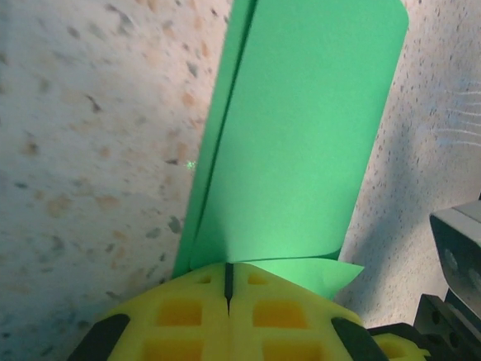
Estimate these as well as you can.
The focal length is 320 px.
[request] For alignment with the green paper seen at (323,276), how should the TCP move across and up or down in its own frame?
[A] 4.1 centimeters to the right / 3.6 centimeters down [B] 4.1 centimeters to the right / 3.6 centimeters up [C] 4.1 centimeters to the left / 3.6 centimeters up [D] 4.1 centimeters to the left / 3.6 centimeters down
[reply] A
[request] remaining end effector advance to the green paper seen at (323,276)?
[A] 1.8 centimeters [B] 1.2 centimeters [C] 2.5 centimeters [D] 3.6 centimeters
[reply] D
